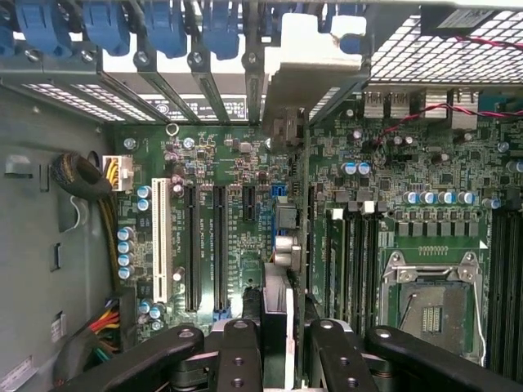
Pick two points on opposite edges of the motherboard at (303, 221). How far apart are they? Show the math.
Actual size ≈ 27.4 cm
Edges: (119, 209), (491, 234)
Apparent size = √((491 − 119)² + (234 − 209)²) = 373 px
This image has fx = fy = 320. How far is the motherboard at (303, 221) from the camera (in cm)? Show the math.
Distance = focal length × actual size ÷ apparent size = 320 × 27.4 ÷ 373 = 23.5 cm
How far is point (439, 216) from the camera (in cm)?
23.4
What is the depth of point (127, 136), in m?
0.23
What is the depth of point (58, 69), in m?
0.12
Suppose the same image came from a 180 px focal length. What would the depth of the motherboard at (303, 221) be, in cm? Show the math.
Distance = focal length × actual size ÷ apparent size = 180 × 27.4 ÷ 373 = 13.2 cm
